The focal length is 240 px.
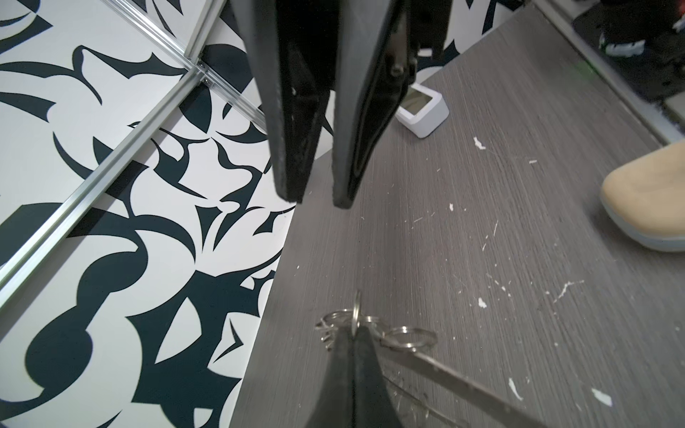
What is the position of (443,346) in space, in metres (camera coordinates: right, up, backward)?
(0.109, -0.156, -0.281)

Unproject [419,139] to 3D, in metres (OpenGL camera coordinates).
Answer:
(0.142, 0.127, -0.500)

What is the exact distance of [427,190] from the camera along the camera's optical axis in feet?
1.365

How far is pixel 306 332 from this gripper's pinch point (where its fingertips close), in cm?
41.0

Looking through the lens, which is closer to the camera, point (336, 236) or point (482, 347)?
point (482, 347)

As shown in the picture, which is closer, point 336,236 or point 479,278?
point 479,278

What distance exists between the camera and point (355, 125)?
0.286 feet

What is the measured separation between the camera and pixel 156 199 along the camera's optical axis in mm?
545

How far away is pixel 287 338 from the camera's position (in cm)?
48.8

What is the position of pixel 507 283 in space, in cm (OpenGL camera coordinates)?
(17.5, -8.3, -26.8)

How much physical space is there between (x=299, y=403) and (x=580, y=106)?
567 millimetres

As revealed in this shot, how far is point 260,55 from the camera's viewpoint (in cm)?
9.2

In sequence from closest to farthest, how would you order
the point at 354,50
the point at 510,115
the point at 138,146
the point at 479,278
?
1. the point at 354,50
2. the point at 479,278
3. the point at 510,115
4. the point at 138,146

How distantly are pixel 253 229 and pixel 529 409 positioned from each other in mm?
661

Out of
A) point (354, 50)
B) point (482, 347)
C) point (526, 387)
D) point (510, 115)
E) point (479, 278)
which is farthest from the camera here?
point (510, 115)

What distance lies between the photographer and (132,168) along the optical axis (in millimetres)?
530

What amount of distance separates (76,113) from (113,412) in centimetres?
53.2

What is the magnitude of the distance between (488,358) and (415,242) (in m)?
0.168

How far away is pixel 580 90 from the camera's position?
315 mm

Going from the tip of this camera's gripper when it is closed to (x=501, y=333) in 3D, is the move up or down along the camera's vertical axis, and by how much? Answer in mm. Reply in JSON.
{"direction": "down", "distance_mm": 76}

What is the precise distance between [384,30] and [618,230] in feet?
0.961

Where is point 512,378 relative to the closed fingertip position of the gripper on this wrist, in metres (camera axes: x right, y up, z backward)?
(0.154, -0.104, -0.133)

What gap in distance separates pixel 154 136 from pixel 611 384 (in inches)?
32.95

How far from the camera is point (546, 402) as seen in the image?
20.6 centimetres

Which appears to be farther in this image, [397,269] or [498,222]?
[397,269]

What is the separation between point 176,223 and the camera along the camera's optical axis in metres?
0.559

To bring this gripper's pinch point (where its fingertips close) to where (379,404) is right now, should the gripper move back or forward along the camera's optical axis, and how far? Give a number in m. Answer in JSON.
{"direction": "back", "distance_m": 0.035}
